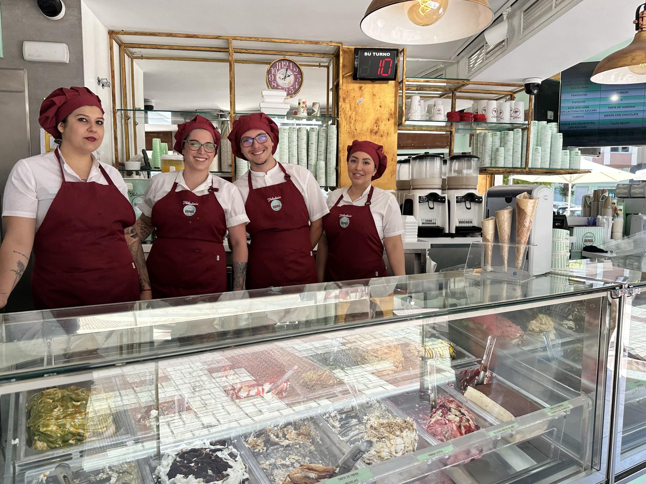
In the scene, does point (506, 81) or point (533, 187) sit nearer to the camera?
point (533, 187)

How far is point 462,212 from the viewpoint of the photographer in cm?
427

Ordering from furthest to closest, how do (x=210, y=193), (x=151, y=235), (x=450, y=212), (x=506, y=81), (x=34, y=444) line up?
(x=506, y=81)
(x=450, y=212)
(x=151, y=235)
(x=210, y=193)
(x=34, y=444)

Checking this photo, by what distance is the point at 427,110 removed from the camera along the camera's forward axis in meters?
4.90

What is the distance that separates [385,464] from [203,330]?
1.80ft

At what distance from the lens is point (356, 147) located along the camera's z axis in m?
2.83

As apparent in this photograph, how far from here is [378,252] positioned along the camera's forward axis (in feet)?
9.65

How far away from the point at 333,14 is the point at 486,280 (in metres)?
3.03

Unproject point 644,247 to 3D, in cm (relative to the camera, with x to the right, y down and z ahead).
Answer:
(174, 3, 251)

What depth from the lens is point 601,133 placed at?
5.79 metres

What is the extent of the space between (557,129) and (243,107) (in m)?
4.30

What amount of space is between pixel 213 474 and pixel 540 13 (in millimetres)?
3752

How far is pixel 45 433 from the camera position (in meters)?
1.06

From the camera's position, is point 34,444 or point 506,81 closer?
point 34,444

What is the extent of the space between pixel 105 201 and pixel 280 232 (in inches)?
37.3

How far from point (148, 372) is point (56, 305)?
1.19 m

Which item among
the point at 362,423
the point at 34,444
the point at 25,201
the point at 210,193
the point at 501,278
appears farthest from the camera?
the point at 210,193

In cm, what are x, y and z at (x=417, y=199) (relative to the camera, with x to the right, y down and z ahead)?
(83, -37, 412)

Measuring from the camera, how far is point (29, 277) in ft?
12.1

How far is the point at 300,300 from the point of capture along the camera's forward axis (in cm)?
132

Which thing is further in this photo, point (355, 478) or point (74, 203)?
point (74, 203)

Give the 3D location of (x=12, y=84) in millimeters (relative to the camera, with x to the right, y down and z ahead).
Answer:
(-2341, -1188, 3616)

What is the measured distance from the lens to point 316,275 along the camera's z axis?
296 cm
